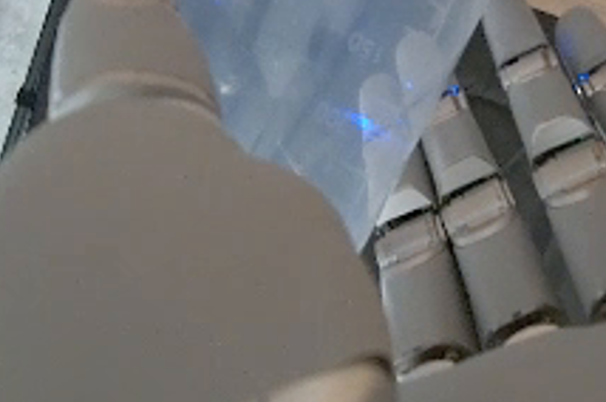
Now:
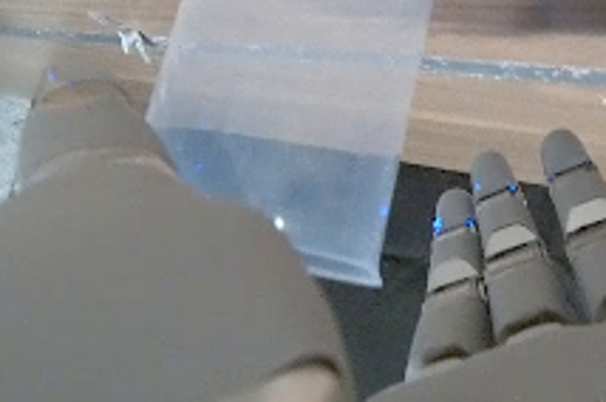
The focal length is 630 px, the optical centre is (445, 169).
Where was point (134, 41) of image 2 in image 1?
out of view
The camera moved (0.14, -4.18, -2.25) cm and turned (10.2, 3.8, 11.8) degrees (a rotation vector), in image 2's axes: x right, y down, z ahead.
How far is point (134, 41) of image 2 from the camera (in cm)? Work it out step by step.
Match in image 1: out of view, so can't triangulate
Depth by eye ≈ 37.5 cm
